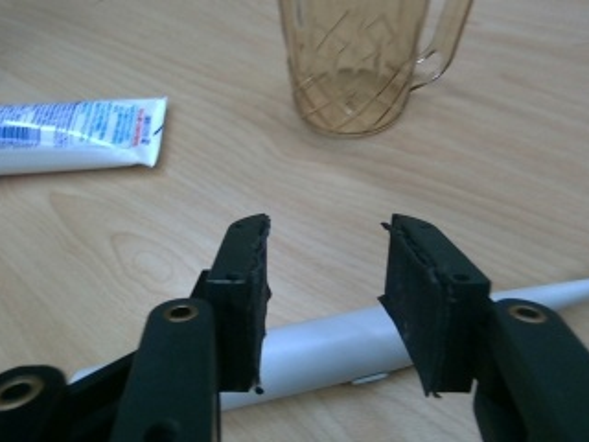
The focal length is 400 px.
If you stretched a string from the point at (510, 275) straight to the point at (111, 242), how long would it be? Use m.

About 0.191 m

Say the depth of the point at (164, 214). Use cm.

About 21.2 cm

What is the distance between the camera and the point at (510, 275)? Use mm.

About 173 mm

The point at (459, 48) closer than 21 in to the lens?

Yes

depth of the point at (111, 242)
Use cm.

About 20.4 cm

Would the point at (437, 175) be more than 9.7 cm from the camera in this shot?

Yes

